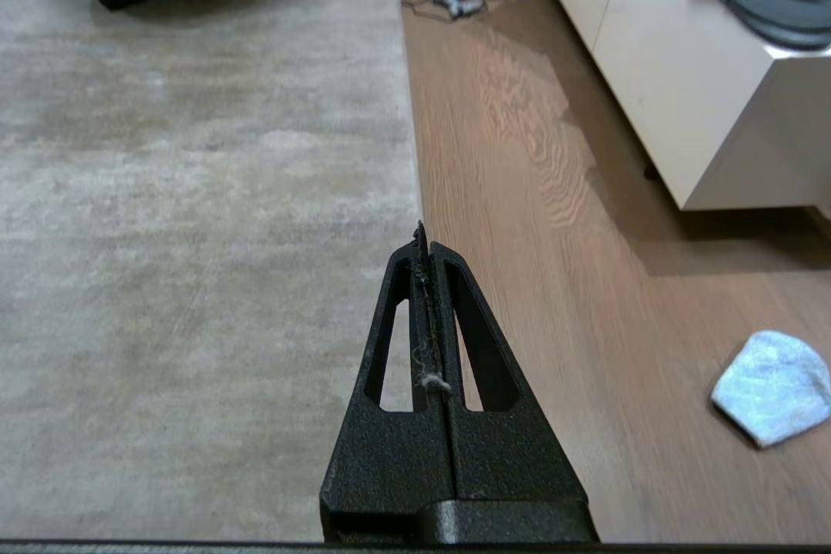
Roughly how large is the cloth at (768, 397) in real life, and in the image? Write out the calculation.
Real size ≈ 17.0 cm
Endpoints: (740, 428), (814, 350)
Apparent size = sqrt((814 - 740)^2 + (428 - 350)^2) = 108 px
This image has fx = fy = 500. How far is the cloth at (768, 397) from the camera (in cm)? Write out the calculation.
Depth = focal length * real size / apparent size = 500 * 17.0 / 108 = 78.7 cm
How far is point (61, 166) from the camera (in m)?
1.15
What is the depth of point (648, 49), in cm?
97.6
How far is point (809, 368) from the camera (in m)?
0.75
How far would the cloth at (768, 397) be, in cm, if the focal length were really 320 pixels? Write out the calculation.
Depth = focal length * real size / apparent size = 320 * 17.0 / 108 = 50.4 cm
